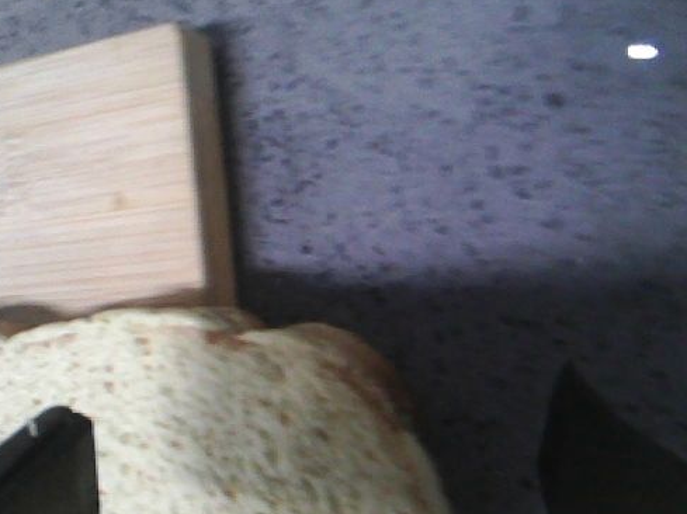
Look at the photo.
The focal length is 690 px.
Query: What is the two-direction offset between the gripper axis and the bamboo cutting board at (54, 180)? Measure in centimetres.
Result: left: 7.1, then up: 2.5
Query: What is the two-direction offset between the gripper axis and the bread? Measure in centimetres.
Result: left: 1.0, then down: 2.5
